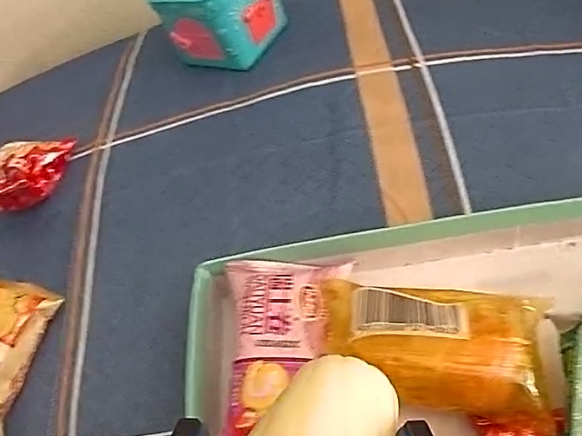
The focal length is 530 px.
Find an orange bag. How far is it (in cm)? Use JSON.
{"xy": [447, 348], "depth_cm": 19.8}
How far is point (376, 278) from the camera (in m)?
0.271
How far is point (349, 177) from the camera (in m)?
0.306
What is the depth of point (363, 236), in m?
0.256
